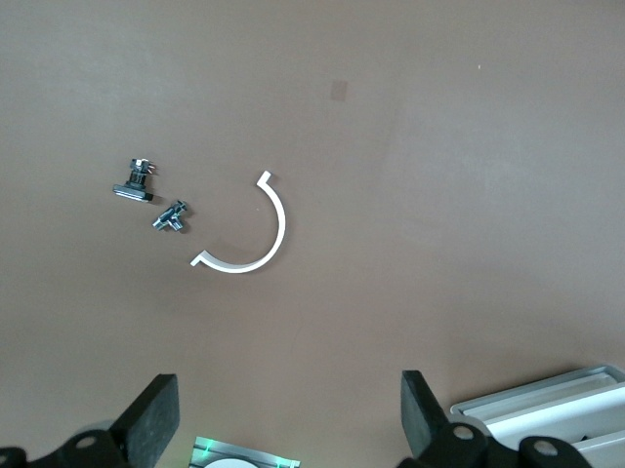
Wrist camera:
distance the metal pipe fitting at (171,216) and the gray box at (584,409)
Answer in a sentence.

The metal pipe fitting at (171,216) and the gray box at (584,409) are 69.6 centimeters apart.

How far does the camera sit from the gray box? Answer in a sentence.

From the lens, the gray box is about 56.2 centimeters away.

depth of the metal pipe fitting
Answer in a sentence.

From the lens, the metal pipe fitting is about 60.0 centimeters away.

